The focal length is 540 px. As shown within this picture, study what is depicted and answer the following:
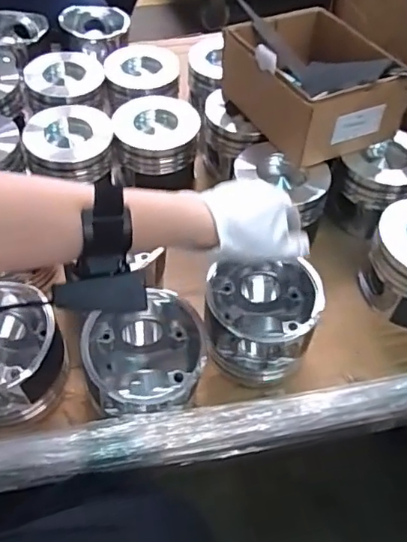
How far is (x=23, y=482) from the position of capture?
1.701ft

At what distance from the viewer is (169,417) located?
1.712 feet

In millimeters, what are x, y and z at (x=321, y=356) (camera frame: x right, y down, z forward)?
(128, 92, 617)

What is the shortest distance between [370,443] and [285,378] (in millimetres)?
361

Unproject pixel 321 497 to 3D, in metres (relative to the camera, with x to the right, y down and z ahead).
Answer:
(0.172, 0.330, 0.855)

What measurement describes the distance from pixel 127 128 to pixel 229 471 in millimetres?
535

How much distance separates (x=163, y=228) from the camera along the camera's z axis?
0.421 metres

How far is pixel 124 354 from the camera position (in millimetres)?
551

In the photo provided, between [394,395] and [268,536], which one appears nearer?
[394,395]

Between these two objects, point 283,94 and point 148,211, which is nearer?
point 148,211

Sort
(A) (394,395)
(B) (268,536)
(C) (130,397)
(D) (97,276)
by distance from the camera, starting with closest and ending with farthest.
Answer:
1. (D) (97,276)
2. (C) (130,397)
3. (A) (394,395)
4. (B) (268,536)

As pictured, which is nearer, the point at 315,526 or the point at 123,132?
the point at 123,132

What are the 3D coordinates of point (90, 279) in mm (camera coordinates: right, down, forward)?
(-84, 5, 401)

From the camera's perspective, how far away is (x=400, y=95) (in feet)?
2.057

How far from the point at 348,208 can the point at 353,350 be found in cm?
19.2

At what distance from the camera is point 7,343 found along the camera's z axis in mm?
553

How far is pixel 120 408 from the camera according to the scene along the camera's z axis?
0.519 meters

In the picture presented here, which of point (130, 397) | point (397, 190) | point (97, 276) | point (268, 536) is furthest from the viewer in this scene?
point (268, 536)

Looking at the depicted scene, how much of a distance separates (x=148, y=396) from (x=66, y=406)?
0.416ft

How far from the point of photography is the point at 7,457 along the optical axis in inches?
19.43

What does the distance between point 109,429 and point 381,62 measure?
1.651ft

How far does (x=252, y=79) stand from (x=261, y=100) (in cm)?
3.1

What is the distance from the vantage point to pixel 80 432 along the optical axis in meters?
0.506
